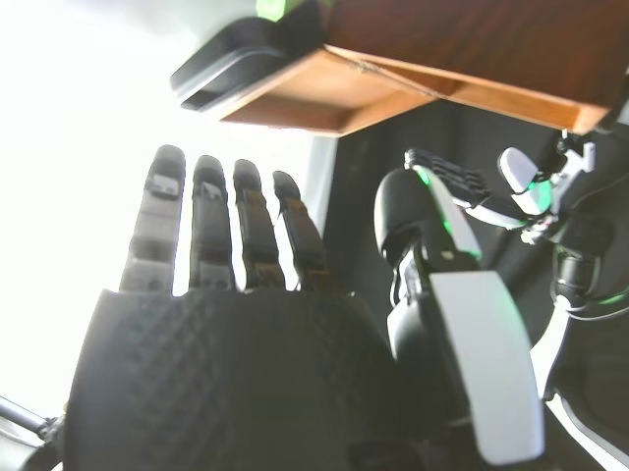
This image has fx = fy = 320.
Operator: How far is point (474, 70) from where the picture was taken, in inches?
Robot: 4.7 inches.
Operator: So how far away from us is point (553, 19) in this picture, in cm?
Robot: 10.3 centimeters.
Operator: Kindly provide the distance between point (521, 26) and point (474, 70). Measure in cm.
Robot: 2.0 centimeters.
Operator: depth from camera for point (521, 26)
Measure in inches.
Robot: 4.3 inches.
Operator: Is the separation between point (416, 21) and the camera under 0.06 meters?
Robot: No.
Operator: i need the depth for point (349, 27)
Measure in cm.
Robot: 13.5 centimeters.
